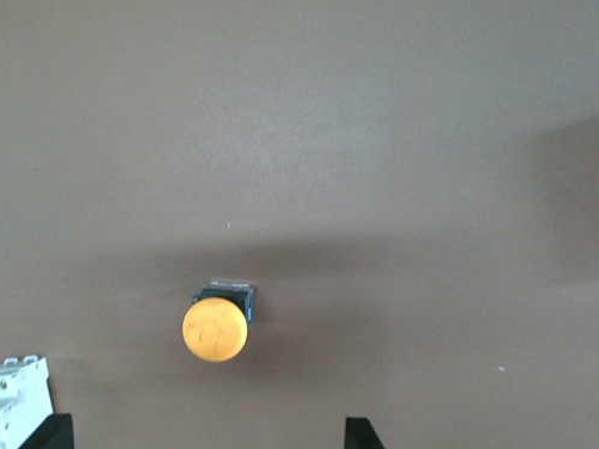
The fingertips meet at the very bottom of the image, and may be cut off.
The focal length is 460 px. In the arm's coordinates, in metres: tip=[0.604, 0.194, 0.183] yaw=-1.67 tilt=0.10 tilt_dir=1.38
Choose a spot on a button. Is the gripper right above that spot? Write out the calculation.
Button: pixel (214, 328)
Going straight down, the gripper lands at: (243, 340)
Gap right in the picture: about -0.018 m
Gap up in the picture: about 0.007 m
Picture right, in the arm's axes = (cos(yaw), sin(yaw)) = (cos(-1.67), sin(-1.67)) = (-0.099, -0.995)
Picture up, in the arm's axes = (-sin(yaw), cos(yaw)) = (0.995, -0.099)
Move = gap right * picture right + gap up * picture up = -0.018 * (-0.099, -0.995) + 0.007 * (0.995, -0.099) = (0.009, 0.017) m
Goal = tip + move = (0.604, 0.194) + (0.009, 0.017) = (0.613, 0.211) m
Distance to move = sqrt(0.009^2 + 0.017^2) = 0.019 m
Lined up (within 0.02 m)? 0.019 < 0.02, so yes
